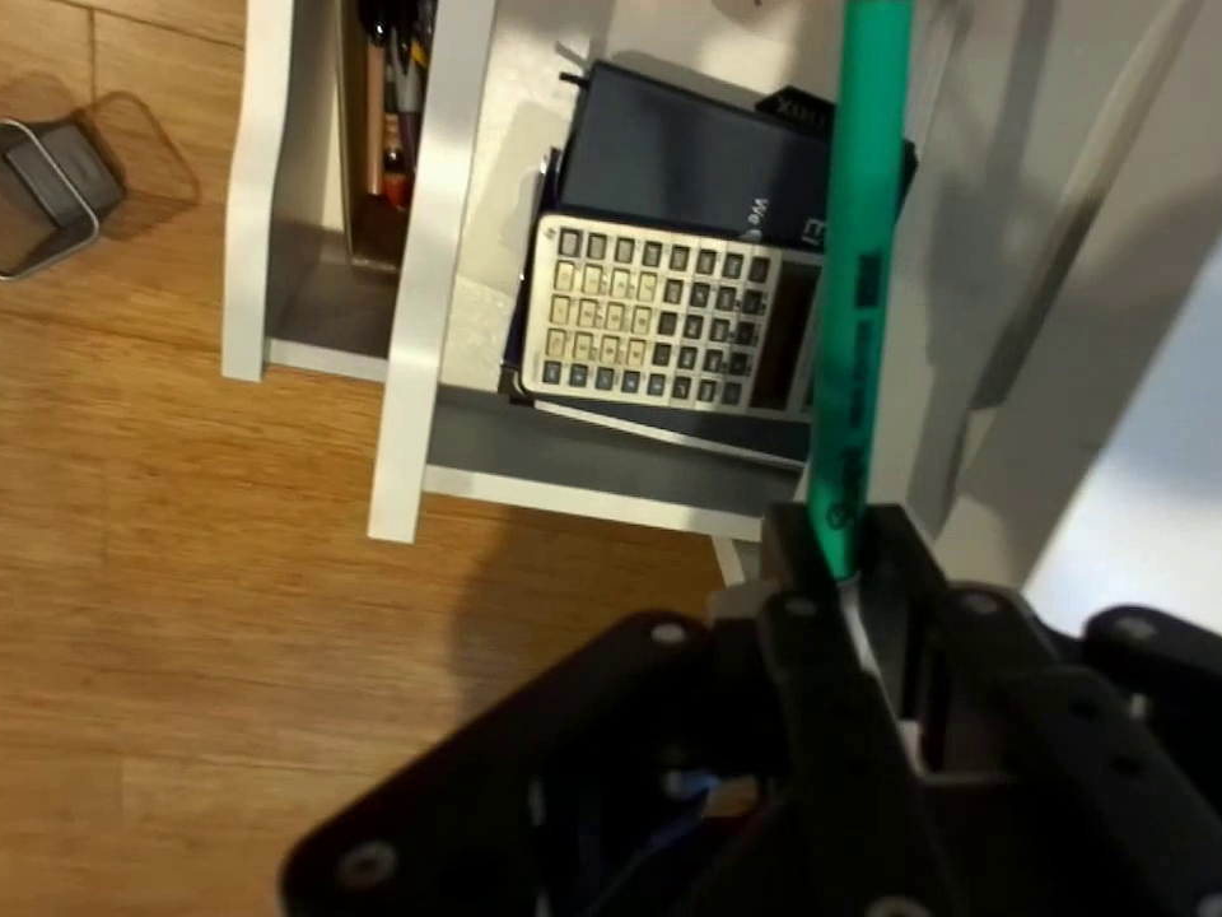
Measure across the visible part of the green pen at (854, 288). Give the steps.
Real span ≈ 1.0 cm
Opposite edges: (819, 285), (888, 291)
Apparent span = √((888 − 819)² + (291 − 285)²) = 69 px
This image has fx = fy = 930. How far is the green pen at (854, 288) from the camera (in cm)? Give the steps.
Depth = focal length × real span ÷ apparent span = 930 × 1.0 ÷ 69 = 13.5 cm
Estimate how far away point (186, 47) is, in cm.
75.7
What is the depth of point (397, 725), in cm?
113.9
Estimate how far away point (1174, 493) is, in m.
0.170
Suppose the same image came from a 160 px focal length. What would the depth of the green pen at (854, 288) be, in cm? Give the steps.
Depth = focal length × real span ÷ apparent span = 160 × 1.0 ÷ 69 = 2.3 cm
